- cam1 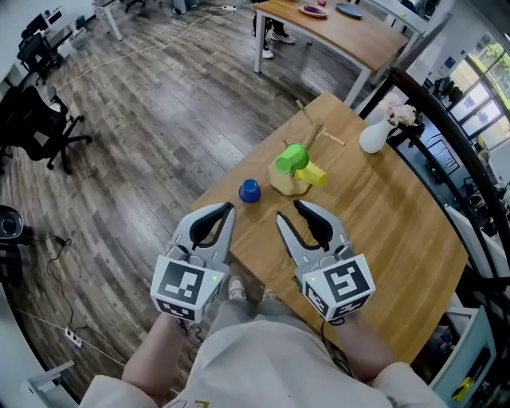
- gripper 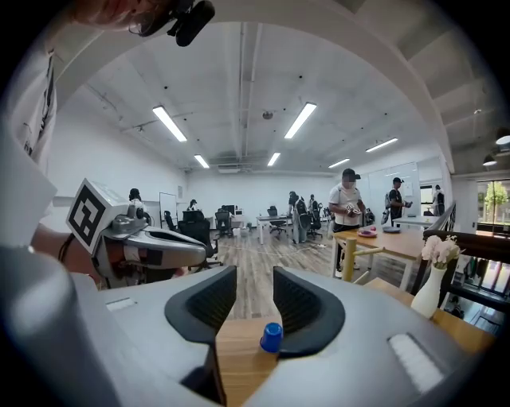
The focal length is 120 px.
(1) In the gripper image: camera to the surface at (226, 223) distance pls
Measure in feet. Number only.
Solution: 14.4
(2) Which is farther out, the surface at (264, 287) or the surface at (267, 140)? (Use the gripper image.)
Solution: surface at (267, 140)
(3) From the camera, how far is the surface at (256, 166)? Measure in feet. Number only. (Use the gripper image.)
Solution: 17.4
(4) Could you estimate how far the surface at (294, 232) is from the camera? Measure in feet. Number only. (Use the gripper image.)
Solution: 10.9
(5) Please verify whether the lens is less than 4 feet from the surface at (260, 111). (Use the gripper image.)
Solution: No.
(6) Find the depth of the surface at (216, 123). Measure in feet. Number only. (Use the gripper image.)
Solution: 9.2
